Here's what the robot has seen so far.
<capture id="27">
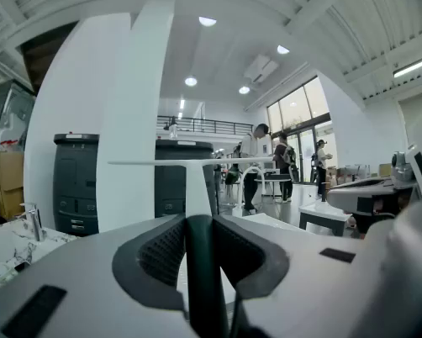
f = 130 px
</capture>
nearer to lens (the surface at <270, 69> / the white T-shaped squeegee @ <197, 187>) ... The white T-shaped squeegee @ <197, 187>.
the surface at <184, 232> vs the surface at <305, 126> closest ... The surface at <184, 232>.
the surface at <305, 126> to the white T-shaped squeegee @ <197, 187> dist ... 611 centimetres.
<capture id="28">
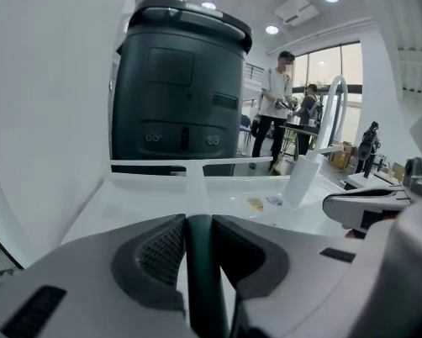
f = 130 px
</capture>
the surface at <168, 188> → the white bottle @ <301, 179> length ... 30 centimetres.
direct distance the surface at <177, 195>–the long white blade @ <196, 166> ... 12 centimetres.
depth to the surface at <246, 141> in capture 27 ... 208 centimetres.
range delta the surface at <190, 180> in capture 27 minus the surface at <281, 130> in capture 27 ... -548 centimetres.
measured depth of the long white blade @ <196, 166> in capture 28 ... 16 centimetres.
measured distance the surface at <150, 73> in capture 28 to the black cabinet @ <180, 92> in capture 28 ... 12 centimetres.
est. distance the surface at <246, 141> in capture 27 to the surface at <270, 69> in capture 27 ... 448 centimetres.
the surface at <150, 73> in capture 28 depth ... 31 centimetres.
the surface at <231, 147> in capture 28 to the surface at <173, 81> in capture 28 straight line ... 35 centimetres.
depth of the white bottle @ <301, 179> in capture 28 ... 27 centimetres.
